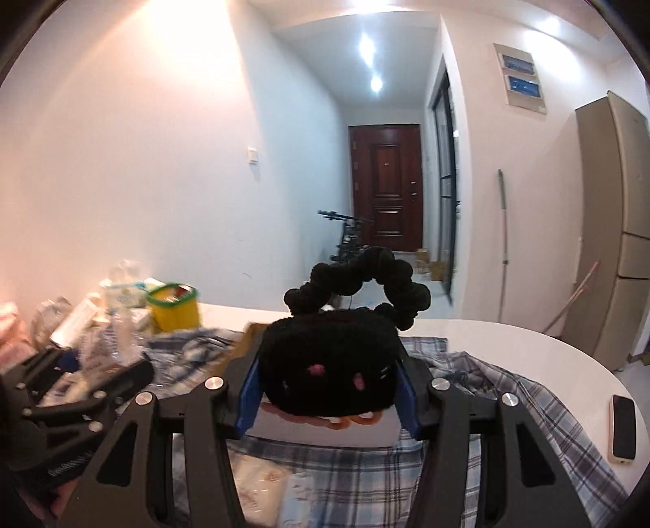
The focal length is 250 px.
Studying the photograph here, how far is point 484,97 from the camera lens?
3.329 ft

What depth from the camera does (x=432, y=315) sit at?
6.775 feet

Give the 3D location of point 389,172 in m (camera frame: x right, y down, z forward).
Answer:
(1.093, -1.648, 3.826)

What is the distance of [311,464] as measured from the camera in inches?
8.53

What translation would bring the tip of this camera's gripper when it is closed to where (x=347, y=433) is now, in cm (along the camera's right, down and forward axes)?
(2.4, 13.8, 9.9)

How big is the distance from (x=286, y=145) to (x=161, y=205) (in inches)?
49.24

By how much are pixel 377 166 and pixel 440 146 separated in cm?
151.2

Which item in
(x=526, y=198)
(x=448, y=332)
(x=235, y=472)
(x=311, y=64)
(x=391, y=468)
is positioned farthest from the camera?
(x=311, y=64)

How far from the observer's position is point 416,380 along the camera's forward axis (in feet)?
0.248

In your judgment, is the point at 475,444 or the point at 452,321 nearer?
the point at 475,444

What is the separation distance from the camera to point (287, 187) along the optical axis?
179.8 cm

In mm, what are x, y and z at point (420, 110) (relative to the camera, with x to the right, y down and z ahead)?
(1600, -2668, 3302)

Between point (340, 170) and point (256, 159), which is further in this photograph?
point (340, 170)

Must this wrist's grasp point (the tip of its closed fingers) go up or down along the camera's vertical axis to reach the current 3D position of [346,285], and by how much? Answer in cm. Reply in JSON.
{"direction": "up", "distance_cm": 3.1}

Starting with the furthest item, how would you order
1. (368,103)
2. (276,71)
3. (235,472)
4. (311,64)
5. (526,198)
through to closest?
(368,103)
(311,64)
(276,71)
(526,198)
(235,472)

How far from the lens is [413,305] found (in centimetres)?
10.6

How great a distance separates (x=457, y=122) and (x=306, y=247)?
1634mm

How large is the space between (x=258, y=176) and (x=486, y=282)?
1566 mm

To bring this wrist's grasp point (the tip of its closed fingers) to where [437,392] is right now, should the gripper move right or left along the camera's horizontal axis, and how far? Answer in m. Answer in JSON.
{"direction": "right", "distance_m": 0.035}

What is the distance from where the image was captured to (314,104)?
7.316 feet

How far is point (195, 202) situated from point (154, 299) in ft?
2.036

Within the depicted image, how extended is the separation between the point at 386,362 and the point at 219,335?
1.408ft

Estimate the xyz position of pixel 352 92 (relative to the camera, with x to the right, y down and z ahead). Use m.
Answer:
(0.388, -2.473, 2.807)

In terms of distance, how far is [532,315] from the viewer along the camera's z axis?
1.266 m

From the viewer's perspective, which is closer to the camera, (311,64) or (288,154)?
(288,154)

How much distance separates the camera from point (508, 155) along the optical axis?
1087 millimetres

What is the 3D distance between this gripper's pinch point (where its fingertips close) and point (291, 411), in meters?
0.047
